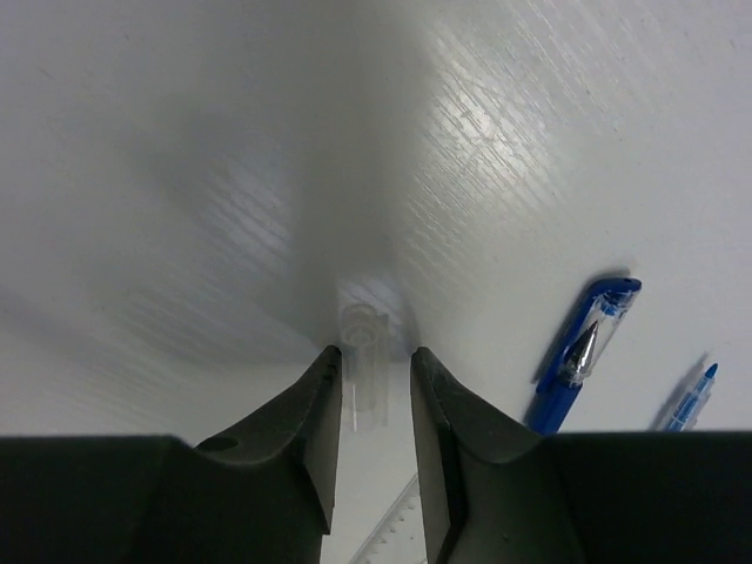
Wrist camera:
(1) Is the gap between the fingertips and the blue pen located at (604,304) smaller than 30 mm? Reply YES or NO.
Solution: NO
